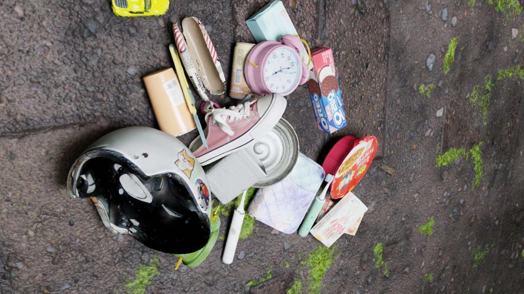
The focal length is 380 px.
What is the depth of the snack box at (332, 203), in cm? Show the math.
Endpoints: (322, 204), (361, 219)
Actual size ≈ 12.0 cm
Size in pixels = √((361 - 322)² + (219 - 204)²) = 42 px
Depth = focal length × actual size / size in pixels = 380 × 12.0 / 42 = 108.6 cm
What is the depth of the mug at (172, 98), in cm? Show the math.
Endpoints: (156, 71), (181, 135)
Actual size ≈ 13.3 cm
Size in pixels = √((181 - 156)² + (135 - 71)²) = 69 px
Depth = focal length × actual size / size in pixels = 380 × 13.3 / 69 = 73.2 cm
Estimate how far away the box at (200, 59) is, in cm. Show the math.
Endpoints: (184, 18), (219, 95)
Actual size ≈ 16.6 cm
Size in pixels = √((219 - 184)² + (95 - 18)²) = 85 px
Depth = focal length × actual size / size in pixels = 380 × 16.6 / 85 = 74.2 cm
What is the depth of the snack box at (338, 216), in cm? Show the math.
Endpoints: (318, 240), (359, 199)
Actual size ≈ 15.8 cm
Size in pixels = √((359 - 318)² + (240 - 199)²) = 58 px
Depth = focal length × actual size / size in pixels = 380 × 15.8 / 58 = 103.5 cm
